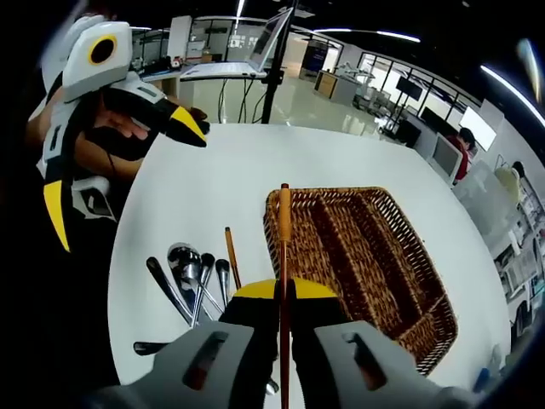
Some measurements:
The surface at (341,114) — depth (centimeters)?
It's 345.7 cm away.
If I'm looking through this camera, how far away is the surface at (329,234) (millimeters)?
250 mm or so.
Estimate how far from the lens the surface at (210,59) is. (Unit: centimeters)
That's 386.5 cm.
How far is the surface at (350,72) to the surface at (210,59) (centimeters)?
They're about 415.9 cm apart.
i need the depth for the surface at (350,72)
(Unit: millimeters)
It's about 4000 mm away.
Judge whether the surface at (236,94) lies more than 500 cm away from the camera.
no
